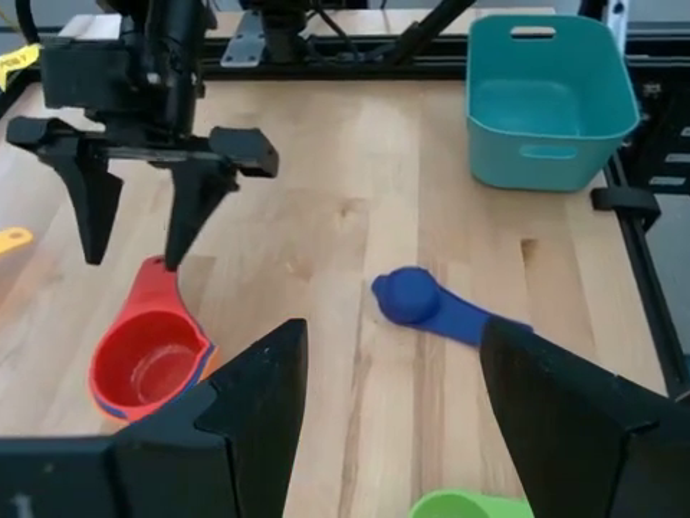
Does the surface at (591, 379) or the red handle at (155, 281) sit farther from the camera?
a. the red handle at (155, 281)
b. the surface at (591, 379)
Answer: a.
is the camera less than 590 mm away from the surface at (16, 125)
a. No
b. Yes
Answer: b.
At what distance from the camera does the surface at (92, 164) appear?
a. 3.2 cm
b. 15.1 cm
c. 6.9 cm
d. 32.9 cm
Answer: d.
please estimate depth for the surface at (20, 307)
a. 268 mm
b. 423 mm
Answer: b.
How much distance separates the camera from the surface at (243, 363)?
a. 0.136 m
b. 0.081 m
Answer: b.
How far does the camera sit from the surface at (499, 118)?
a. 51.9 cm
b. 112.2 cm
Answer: a.
